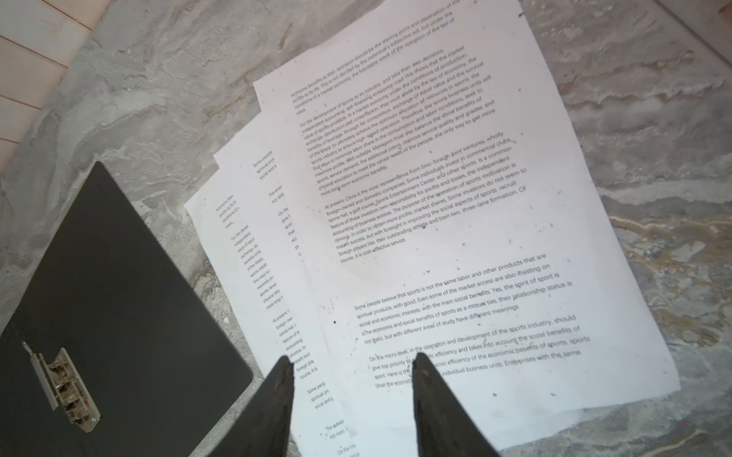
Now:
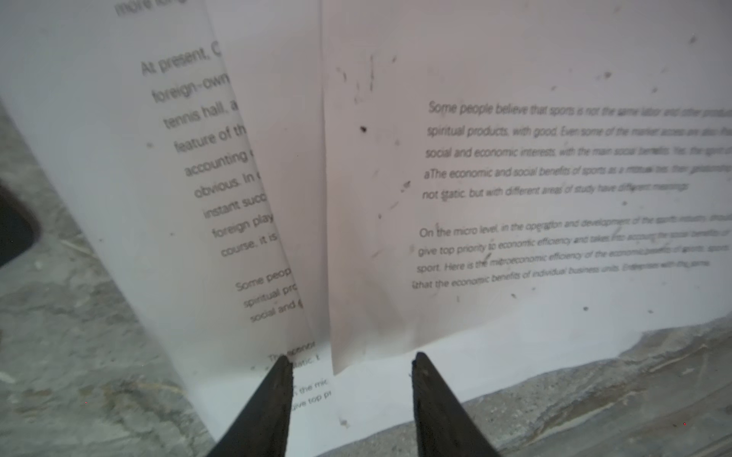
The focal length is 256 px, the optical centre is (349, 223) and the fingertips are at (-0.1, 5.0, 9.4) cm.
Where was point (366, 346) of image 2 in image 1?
[366, 422]
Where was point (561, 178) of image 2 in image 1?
[430, 320]
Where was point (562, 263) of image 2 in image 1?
[458, 365]
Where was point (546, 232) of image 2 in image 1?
[438, 348]
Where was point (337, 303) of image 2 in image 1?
[346, 396]
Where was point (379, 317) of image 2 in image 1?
[366, 404]
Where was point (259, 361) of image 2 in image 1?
[323, 430]
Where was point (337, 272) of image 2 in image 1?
[341, 381]
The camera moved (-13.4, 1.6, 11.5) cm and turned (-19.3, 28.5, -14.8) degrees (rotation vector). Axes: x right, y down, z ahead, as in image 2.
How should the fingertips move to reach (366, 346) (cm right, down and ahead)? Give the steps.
In image 1: (366, 422)
Lens distortion: small
Without the rotation = (366, 422) rotated by (19.3, -28.5, 14.8) degrees = (200, 307)
Disparity in x = 200 - 366 = -166 px
Pixels from centre = 200 - 349 = -149 px
Depth = (focal length · move right - pixels from centre · move ahead) / disparity = (256 · (-13.4) - (-149) · 11.5) / (-166) = (-3430.4 - (-1713.5)) / (-166) = -1716.9 / (-166) = 10.3 cm
Right of the camera ≈ 0.7 cm
Down from the camera ≈ 4.7 cm
Offset = (right, down, depth) - fingertips = (0.7, 4.7, 10.3) - (-0.1, 5.0, 9.4) = (0.8, -0.3, 0.9) cm
Between the fingers? maybe
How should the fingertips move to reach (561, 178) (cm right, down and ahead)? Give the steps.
In image 1: (430, 320)
Lens distortion: small
Without the rotation = (430, 320) rotated by (19.3, -28.5, 14.8) degrees = (284, 228)
Disparity in x = 284 - 561 = -277 px
Pixels from centre = 284 - 349 = -65 px
Depth = (focal length · move right - pixels from centre · move ahead) / disparity = (256 · (-13.4) - (-65) · 11.5) / (-277) = (-3430.4 - (-747.5)) / (-277) = -2682.9 / (-277) = 9.7 cm
Right of the camera = (x - centre x) · depth / focal length = (561 - 349) · 9.7 / 256 = 8.0 cm
Down from the camera = (y - centre y) · depth / focal length = (178 - 223) · 9.7 / 256 = -1.7 cm
Offset = (right, down, depth) - fingertips = (8.0, -1.7, 9.7) - (-0.1, 5.0, 9.4) = (8.1, -6.7, 0.3) cm
Between the fingers? no
